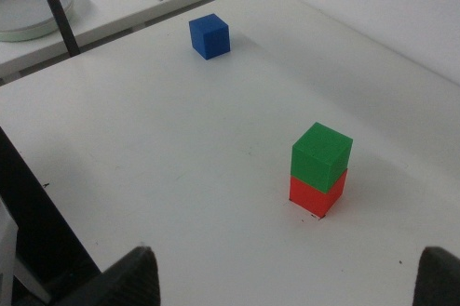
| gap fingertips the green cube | 35.0 centimetres. |
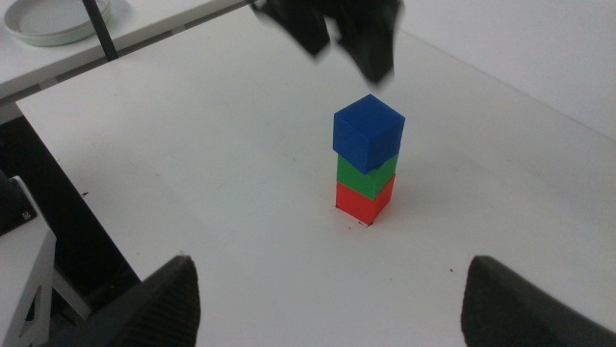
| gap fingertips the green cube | 35.4 centimetres. |
